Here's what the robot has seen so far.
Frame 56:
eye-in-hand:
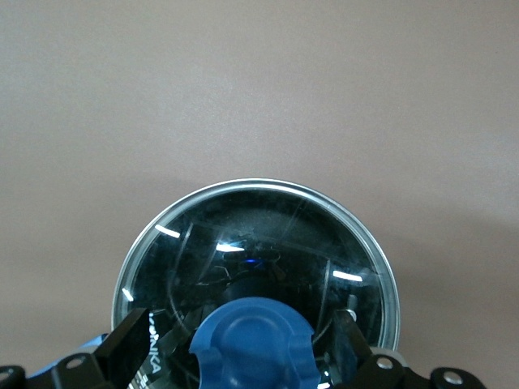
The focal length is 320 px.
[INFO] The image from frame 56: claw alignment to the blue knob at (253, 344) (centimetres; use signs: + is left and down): (-0.6, 0.2)
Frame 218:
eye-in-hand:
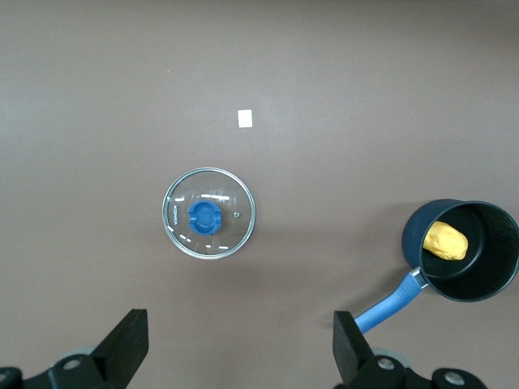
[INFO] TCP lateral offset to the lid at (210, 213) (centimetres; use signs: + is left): 7.8
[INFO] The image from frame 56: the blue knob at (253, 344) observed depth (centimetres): 14.1
